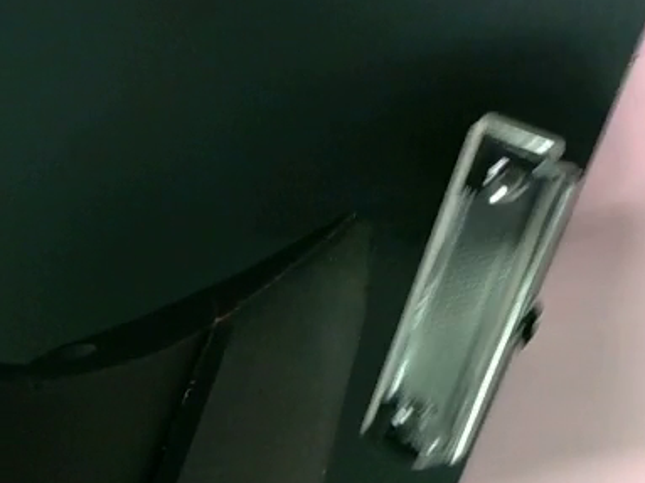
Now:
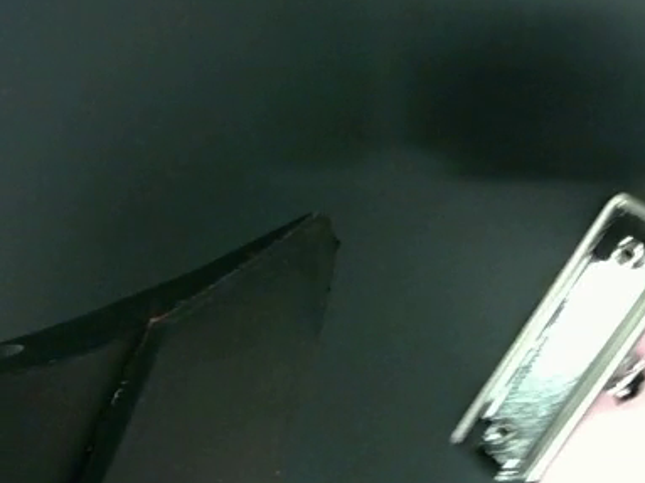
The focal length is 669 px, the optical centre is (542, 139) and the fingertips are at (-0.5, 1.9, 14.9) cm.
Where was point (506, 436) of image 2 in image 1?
[416, 415]
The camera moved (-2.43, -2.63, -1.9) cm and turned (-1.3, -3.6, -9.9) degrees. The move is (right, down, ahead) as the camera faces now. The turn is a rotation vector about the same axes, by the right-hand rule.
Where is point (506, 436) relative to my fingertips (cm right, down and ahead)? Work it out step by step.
Match in image 1: (416, 415)
Lens distortion: small
Without the rotation = (416, 415) rotated by (1.3, 3.6, 9.9) degrees = (417, 373)
Parallax in x = 417 - 506 = -89 px
Pixels from centre = 417 - 542 = -125 px
Depth = (focal length × move right - pixels from centre × move ahead) / parallax = (669 × (-2.43) - (-125) × (-1.9)) / (-89) = (-1625.67 - 237.5) / (-89) = -1863.17 / (-89) = 20.9 cm
Right of the camera = (x - centre x) × depth / focal length = (506 - 542) × 20.9 / 669 = -1.1 cm
Down from the camera = (y - centre y) × depth / focal length = (436 - 139) × 20.9 / 669 = 9.3 cm
Offset = (right, down, depth) - fingertips = (-1.1, 9.3, 20.9) - (-0.5, 1.9, 14.9) = (-0.6, 7.4, 6.0) cm
If I closed now, would that point be between the fingertips? no
